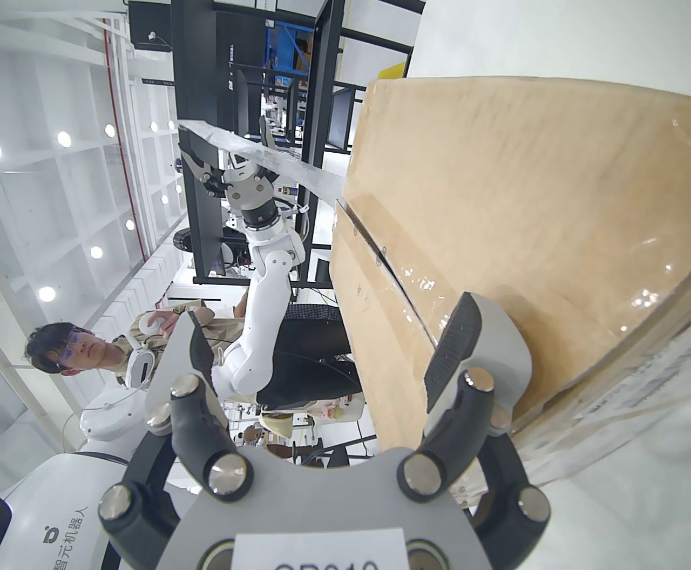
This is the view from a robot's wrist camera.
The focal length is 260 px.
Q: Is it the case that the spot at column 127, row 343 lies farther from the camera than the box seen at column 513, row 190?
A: Yes.
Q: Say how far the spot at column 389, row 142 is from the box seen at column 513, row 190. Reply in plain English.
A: Between the spot at column 389, row 142 and the box seen at column 513, row 190, the distance is 107 mm.
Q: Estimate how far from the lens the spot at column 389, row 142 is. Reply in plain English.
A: The distance from the camera to the spot at column 389, row 142 is 183 mm.
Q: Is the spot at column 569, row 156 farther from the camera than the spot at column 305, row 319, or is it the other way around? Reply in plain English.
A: Between the spot at column 569, row 156 and the spot at column 305, row 319, the one lying at greater depth is the spot at column 305, row 319.
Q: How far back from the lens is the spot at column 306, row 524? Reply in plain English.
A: The scene depth at the spot at column 306, row 524 is 54 mm.
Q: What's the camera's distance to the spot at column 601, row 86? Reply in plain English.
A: Relative to the camera, the spot at column 601, row 86 sits at a depth of 75 mm.
